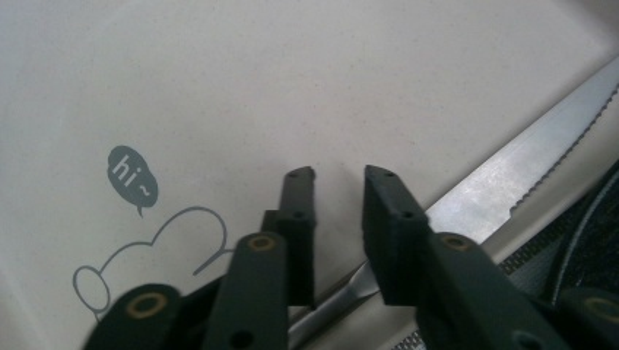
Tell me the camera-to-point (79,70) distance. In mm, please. approximately 149 mm
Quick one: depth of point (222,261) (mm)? approximately 129 mm
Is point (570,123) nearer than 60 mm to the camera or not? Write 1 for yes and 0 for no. 0
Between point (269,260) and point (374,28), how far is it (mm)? approximately 106 mm
